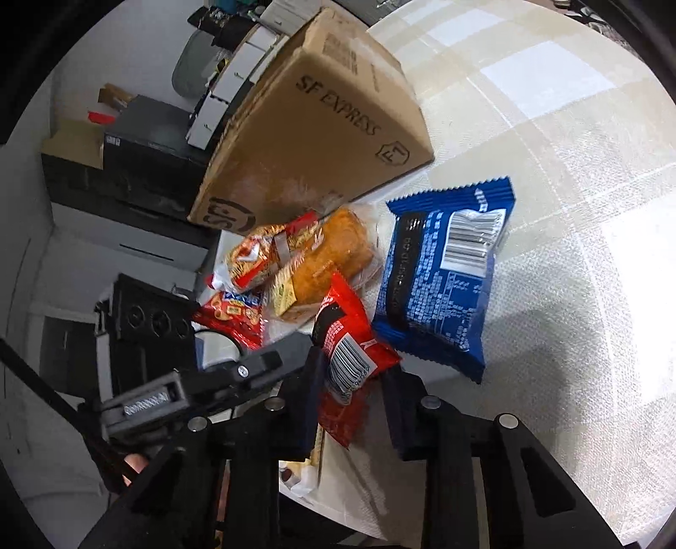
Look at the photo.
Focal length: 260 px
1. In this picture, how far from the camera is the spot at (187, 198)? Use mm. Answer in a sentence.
The camera sees the spot at (187, 198) at a depth of 2075 millimeters.
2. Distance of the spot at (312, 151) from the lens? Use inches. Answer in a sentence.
Measured from the camera, the spot at (312, 151) is 5.8 inches away.
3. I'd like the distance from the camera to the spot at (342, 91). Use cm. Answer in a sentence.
The camera is separated from the spot at (342, 91) by 10.4 centimeters.
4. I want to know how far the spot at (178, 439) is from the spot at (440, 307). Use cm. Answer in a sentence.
The spot at (178, 439) and the spot at (440, 307) are 11.5 centimeters apart.
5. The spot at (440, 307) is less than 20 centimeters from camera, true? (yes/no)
Yes
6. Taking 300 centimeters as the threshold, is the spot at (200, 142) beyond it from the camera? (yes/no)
No
